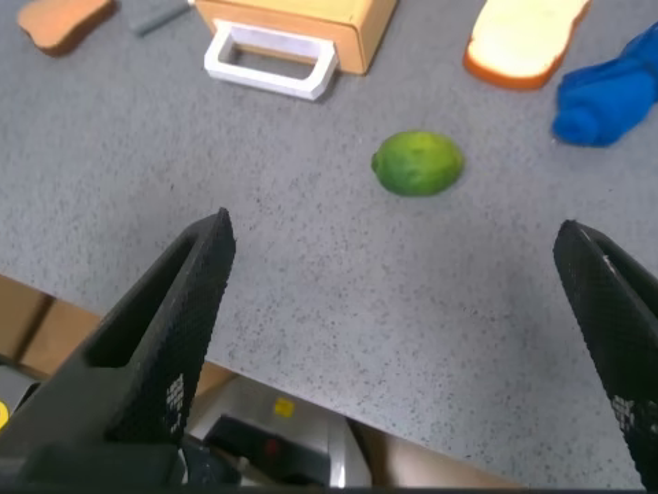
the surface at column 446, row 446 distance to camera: 374 millimetres.
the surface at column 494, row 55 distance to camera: 465 millimetres.
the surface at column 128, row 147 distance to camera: 548 millimetres.
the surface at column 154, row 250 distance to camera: 495 millimetres.
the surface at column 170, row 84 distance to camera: 567 millimetres.
